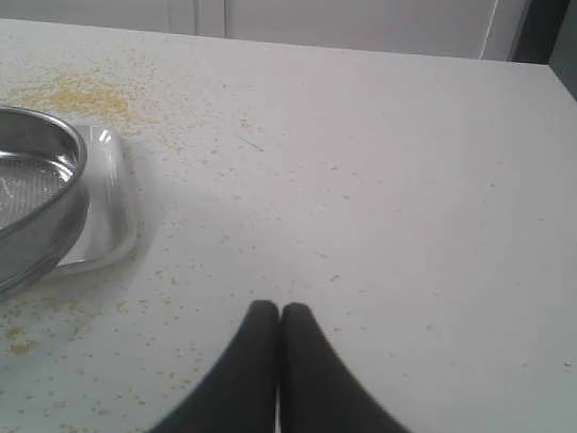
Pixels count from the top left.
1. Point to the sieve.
column 4, row 205
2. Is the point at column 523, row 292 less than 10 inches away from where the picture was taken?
no
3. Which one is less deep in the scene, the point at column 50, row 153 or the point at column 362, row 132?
the point at column 50, row 153
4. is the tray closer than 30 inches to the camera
yes
